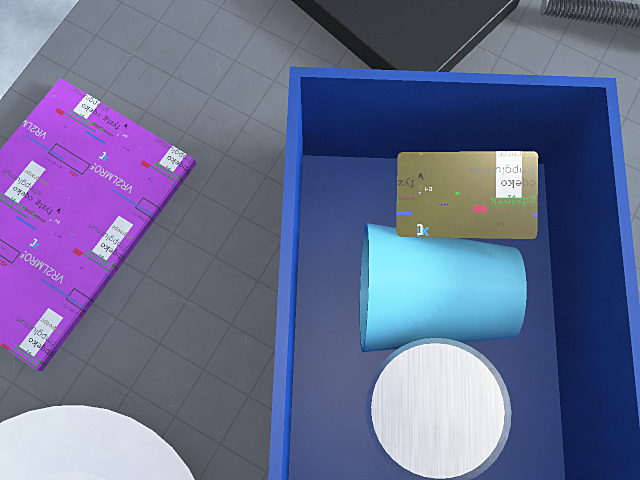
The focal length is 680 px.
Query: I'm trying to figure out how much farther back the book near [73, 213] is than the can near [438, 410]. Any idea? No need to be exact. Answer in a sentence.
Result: The gap is 106 mm.
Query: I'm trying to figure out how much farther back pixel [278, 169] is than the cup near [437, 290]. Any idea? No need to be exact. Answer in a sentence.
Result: The gap is 111 mm.
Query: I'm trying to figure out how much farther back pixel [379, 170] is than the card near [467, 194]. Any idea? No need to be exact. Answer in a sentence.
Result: The gap is 99 mm.
